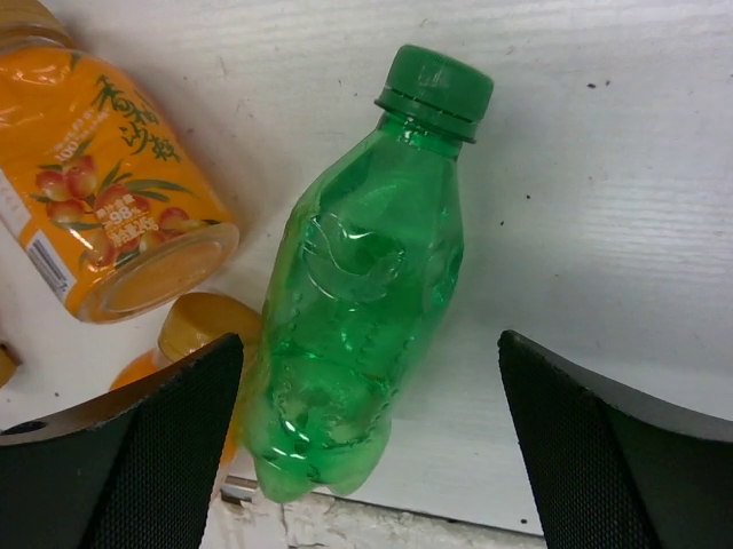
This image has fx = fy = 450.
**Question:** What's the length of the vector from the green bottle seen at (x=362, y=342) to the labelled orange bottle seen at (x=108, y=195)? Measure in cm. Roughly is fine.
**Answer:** ~9 cm

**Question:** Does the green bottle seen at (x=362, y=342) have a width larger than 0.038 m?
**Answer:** yes

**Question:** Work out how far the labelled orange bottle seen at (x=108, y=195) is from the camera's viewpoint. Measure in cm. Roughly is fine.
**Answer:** ~13 cm

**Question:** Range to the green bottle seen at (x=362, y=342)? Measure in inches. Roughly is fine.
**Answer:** ~6 in

